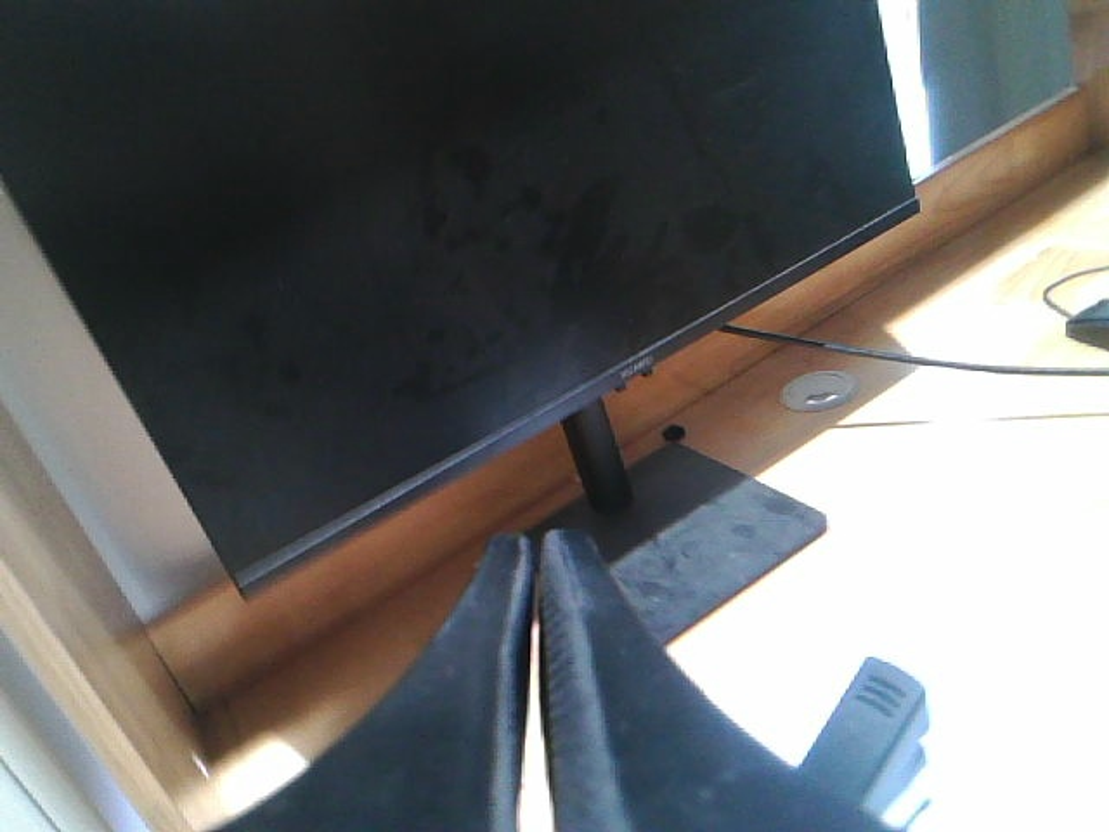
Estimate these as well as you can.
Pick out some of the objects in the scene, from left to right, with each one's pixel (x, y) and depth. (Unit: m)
- black computer monitor: [337, 260], 0.440 m
- dark gray rectangular object: [697, 531], 0.621 m

